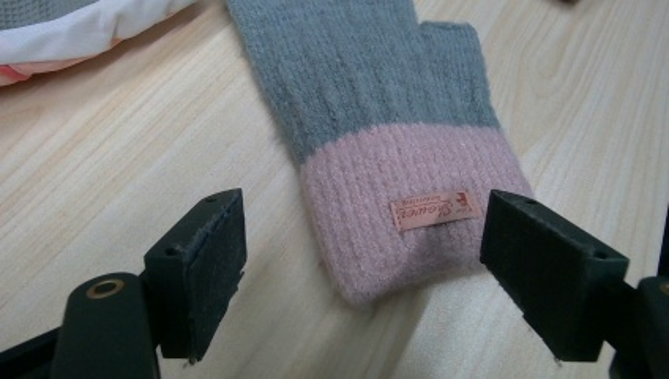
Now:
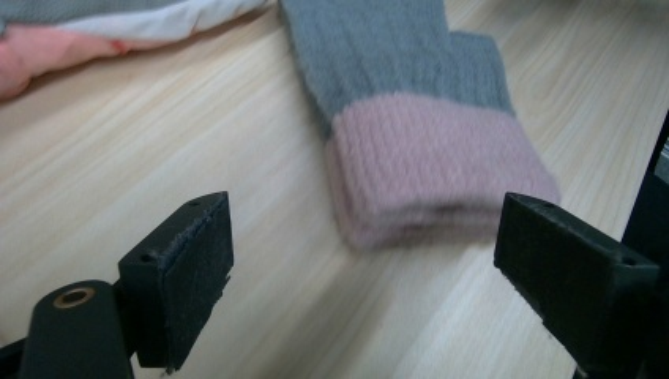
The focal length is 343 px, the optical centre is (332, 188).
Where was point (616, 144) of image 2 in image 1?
[639, 122]
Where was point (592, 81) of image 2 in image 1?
[603, 48]
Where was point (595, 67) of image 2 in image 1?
[604, 31]
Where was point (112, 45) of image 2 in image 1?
[3, 72]
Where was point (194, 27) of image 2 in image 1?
[115, 36]
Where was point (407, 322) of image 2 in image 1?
out of view
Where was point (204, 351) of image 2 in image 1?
out of view
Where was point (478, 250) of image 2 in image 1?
hidden
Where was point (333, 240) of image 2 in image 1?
[324, 294]
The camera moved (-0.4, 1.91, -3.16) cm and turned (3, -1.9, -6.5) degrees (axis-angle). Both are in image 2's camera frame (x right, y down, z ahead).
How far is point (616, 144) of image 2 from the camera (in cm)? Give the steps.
Same point in image 1: (639, 122)
Lens distortion: small
With the camera's turn undone = (639, 122) rotated by (-3, 1.9, 6.5) degrees = (663, 175)
Parallax in x = 663 − 616 = 47 px
Pixels from centre = 663 − 332 = 331 px
Depth = (focal length × move right − pixels from centre × move ahead) / parallax = (343 × (-0.4) − 331 × (-3.16)) / 47 = (-137.2 − (-1045.96)) / 47 = 908.76 / 47 = 19.3 cm
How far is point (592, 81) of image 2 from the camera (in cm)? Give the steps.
Same point in image 1: (603, 48)
Lens distortion: small
With the camera's turn undone = (603, 48) rotated by (-3, 1.9, 6.5) degrees = (630, 97)
Parallax in x = 630 − 592 = 38 px
Pixels from centre = 630 − 332 = 298 px
Depth = (focal length × move right − pixels from centre × move ahead) / parallax = (343 × (-0.4) − 298 × (-3.16)) / 38 = (-137.2 − (-941.68)) / 38 = 804.48 / 38 = 21.2 cm
